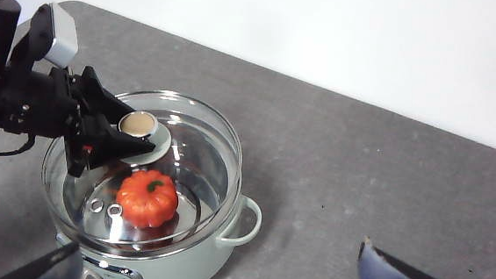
Not the length, the width: how wide is the pumpkin? Answer in mm. Roughly is fine. Leave out the unit. 79
Estimate the distance from the camera to the pumpkin. Answer in mm. Roughly is fine. Leave out the unit. 504
